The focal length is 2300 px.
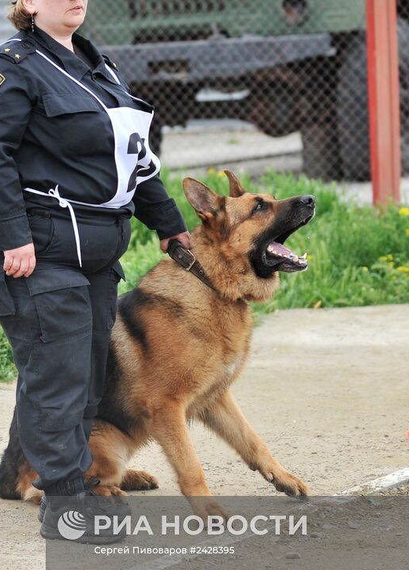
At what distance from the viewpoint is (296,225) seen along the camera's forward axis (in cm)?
784

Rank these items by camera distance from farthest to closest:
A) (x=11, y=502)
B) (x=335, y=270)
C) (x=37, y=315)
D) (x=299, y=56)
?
(x=299, y=56), (x=335, y=270), (x=11, y=502), (x=37, y=315)

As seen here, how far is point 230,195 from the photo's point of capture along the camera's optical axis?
331 inches

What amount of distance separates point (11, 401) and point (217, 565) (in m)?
4.00

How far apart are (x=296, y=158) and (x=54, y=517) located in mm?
18309

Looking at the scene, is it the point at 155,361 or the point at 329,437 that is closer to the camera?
the point at 155,361

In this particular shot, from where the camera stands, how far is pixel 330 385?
1112 centimetres

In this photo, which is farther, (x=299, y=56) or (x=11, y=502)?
(x=299, y=56)

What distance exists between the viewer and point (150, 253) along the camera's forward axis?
14.6 meters

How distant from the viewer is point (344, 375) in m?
11.4

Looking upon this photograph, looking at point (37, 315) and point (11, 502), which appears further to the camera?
point (11, 502)

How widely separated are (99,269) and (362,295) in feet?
22.3

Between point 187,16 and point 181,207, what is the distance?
470 cm

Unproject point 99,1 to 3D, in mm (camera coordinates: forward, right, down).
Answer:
(20885, -952, -2575)

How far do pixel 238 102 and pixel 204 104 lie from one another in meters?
0.52

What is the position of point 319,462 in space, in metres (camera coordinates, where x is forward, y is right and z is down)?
(9.04, 0.45, 0.69)

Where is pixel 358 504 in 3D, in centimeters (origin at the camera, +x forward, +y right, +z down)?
(795, 53, 75)

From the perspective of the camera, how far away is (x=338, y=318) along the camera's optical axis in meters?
13.4

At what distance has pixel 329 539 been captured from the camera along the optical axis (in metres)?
7.40

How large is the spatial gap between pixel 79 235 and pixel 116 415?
0.98 metres

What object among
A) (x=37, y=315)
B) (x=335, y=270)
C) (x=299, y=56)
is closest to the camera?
(x=37, y=315)

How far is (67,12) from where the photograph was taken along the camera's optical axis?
283 inches

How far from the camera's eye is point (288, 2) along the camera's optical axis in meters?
19.9
